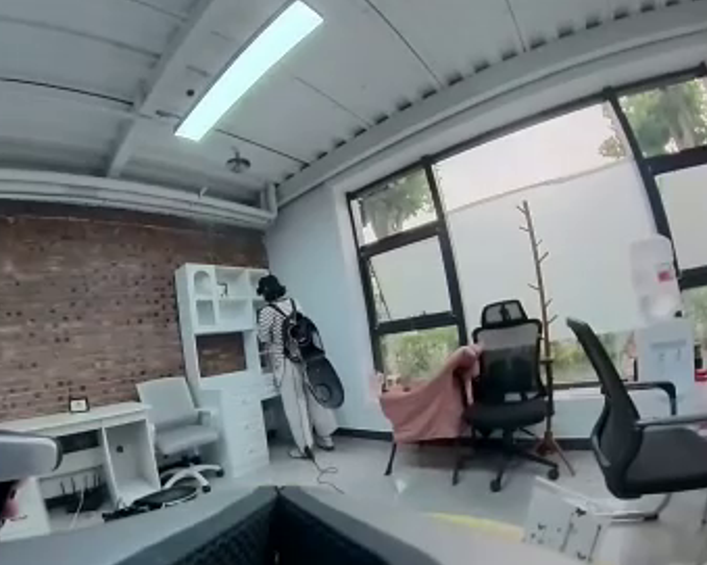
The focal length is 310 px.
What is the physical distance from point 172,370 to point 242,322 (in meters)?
0.903

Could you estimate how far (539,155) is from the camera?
2.580 metres

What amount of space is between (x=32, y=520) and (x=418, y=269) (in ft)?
12.237

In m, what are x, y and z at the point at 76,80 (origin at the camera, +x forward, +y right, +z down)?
(1.450, -1.720, -1.468)

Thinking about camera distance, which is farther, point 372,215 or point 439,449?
point 372,215

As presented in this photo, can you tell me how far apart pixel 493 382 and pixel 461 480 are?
0.774 meters

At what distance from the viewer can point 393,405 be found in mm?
2136

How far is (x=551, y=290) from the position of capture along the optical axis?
248.5cm

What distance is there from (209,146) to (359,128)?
1431mm

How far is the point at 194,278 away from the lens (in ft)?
9.172

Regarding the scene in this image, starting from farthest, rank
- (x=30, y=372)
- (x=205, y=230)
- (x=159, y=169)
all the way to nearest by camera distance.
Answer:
1. (x=205, y=230)
2. (x=159, y=169)
3. (x=30, y=372)

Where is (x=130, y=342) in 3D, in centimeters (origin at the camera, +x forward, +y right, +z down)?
(228.5, -195.8, 49.1)

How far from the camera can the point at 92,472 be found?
1606 mm

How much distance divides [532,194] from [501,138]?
1.923ft

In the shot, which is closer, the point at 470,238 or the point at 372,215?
the point at 470,238

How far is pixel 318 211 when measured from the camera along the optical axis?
11.654 ft

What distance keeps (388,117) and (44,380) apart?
3.753 metres

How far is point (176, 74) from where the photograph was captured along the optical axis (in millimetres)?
1597

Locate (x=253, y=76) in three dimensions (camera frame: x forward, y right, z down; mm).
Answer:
(1645, -519, -1221)

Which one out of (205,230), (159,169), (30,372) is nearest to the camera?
(30,372)

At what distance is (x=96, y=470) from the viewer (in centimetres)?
163.7

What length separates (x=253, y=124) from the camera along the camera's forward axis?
2.575m

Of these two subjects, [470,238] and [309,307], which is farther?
[309,307]
